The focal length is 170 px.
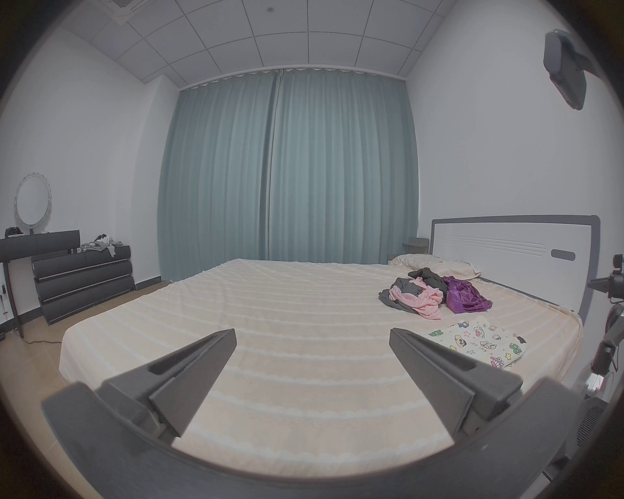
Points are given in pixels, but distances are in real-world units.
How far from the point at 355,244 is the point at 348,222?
249 mm

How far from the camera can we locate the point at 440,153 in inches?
49.83

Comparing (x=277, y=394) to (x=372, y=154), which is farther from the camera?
(x=372, y=154)

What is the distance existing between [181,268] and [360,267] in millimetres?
2102

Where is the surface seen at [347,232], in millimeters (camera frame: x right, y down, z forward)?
(389, -183, 1764)

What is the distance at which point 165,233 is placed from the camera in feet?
5.781

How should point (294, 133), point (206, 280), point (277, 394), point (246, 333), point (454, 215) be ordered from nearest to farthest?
point (277, 394) < point (246, 333) < point (206, 280) < point (454, 215) < point (294, 133)

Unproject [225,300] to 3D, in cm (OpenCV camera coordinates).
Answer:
(-35.9, 21.4, 64.5)

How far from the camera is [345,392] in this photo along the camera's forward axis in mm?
257

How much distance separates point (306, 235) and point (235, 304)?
48.40 inches

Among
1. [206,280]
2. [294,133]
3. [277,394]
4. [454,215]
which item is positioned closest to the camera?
[277,394]

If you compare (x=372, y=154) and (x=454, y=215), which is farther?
(x=372, y=154)

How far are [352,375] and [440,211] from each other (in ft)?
5.614

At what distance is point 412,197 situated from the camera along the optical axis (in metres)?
1.759

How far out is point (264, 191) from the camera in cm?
172.4

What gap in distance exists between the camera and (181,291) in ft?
2.226

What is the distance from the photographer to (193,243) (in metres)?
1.771

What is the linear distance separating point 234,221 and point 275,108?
4.718 ft

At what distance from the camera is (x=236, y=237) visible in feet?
5.778

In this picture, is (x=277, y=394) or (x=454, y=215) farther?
(x=454, y=215)

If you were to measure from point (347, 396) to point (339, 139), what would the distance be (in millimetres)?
2073

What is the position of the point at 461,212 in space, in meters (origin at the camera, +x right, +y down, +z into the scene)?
(1.247, -0.308, 1.091)

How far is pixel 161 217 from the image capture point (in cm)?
173.8
